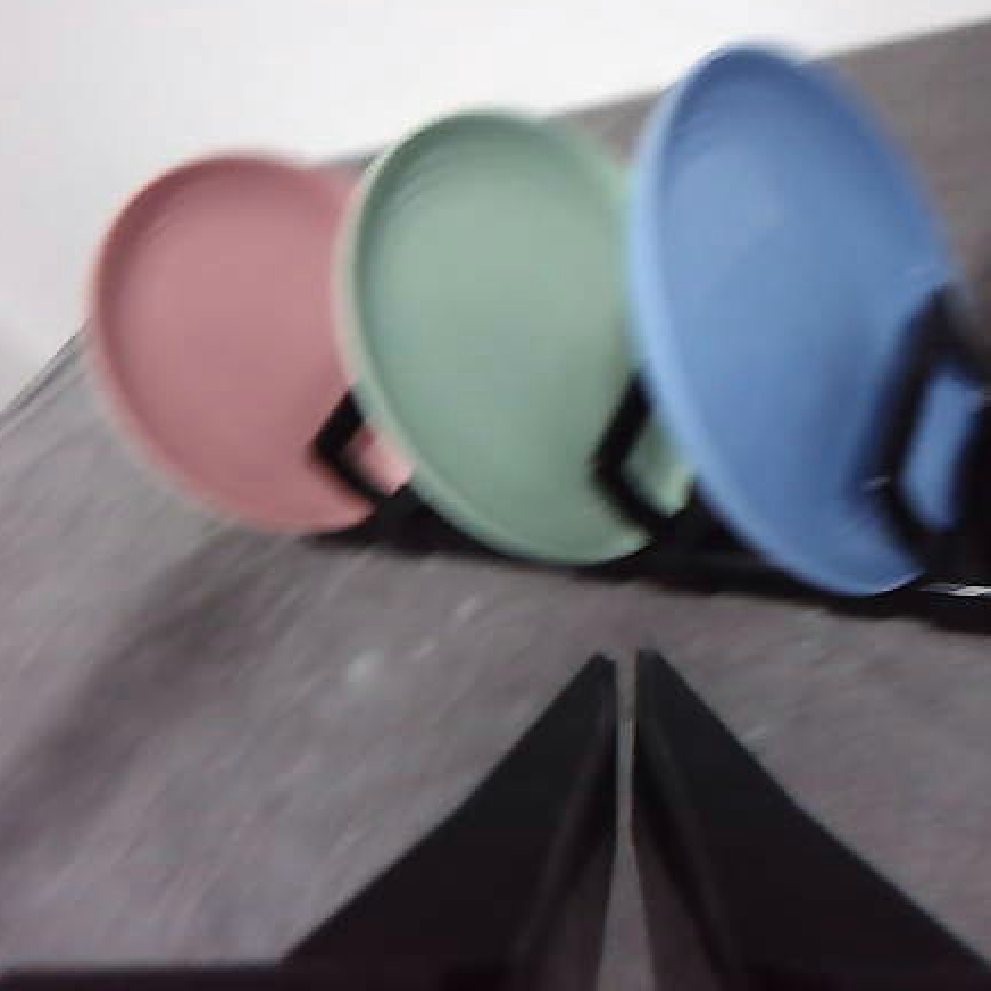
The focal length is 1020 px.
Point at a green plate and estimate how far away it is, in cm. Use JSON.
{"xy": [478, 269], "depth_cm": 43.8}
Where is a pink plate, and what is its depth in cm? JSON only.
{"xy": [210, 332], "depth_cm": 52.5}
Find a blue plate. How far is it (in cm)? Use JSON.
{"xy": [787, 253], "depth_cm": 39.0}
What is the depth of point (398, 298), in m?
0.404
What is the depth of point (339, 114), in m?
0.982
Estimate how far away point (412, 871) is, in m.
0.077
